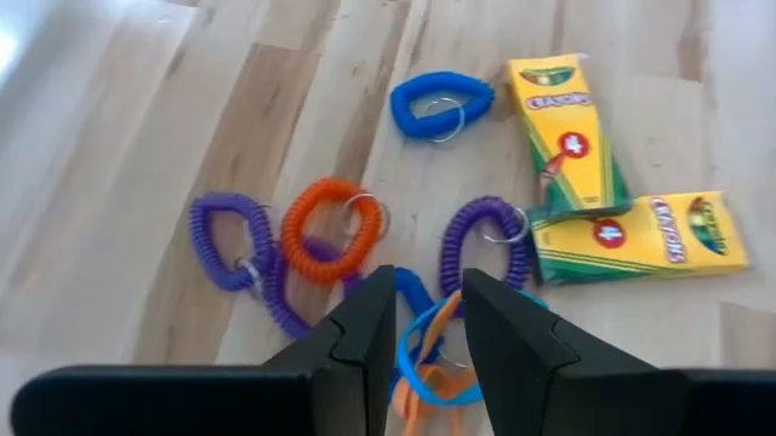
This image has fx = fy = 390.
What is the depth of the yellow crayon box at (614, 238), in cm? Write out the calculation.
Actual span ≈ 9.7 cm
Edge pixels: (535, 244), (736, 231)
Span in the image = √((736 − 535)² + (244 − 231)²) = 201 px
Depth = focal length × actual span ÷ span in the image = 390 × 9.7 ÷ 201 = 18.8 cm
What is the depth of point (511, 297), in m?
0.084
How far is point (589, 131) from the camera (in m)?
0.194
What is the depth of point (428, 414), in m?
0.172
